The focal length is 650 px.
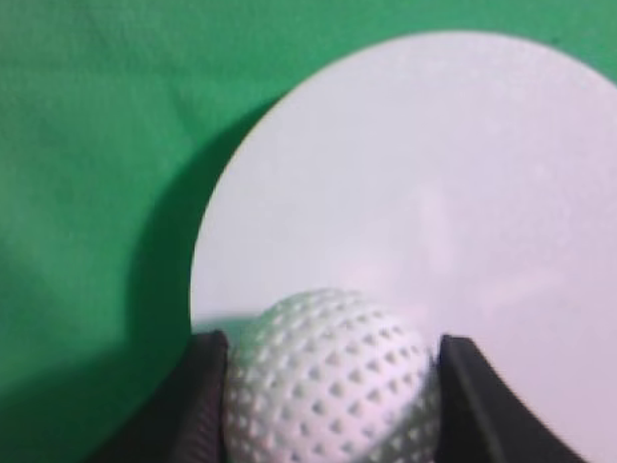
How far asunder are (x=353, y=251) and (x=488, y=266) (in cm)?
3.2

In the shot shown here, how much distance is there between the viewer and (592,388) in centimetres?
15.6

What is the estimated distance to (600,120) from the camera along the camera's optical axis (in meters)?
0.147

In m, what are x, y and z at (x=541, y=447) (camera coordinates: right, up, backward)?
(0.029, -0.027, -0.083)

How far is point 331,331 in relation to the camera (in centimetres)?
10.2

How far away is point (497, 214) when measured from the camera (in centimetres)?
15.1

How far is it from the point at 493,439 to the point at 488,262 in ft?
0.239

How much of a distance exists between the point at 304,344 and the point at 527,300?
0.243 ft

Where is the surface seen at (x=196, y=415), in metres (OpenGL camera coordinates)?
(-0.015, -0.025, -0.090)

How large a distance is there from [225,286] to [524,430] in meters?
0.083

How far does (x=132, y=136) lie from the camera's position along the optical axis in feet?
0.550

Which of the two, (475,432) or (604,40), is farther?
(604,40)

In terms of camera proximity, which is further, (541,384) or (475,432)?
(541,384)

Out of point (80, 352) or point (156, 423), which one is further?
point (80, 352)

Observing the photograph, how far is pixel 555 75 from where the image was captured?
0.145 m

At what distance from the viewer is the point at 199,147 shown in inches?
6.52

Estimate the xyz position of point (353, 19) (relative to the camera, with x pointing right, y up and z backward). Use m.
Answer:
(0.011, 0.051, -0.158)

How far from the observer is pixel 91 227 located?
171 millimetres

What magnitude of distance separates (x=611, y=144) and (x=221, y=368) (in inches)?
4.00

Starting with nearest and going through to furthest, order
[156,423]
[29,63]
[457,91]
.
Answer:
1. [156,423]
2. [457,91]
3. [29,63]

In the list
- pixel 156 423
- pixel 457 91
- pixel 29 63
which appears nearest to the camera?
pixel 156 423

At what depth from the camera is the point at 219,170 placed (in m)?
0.166

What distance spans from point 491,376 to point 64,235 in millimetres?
118
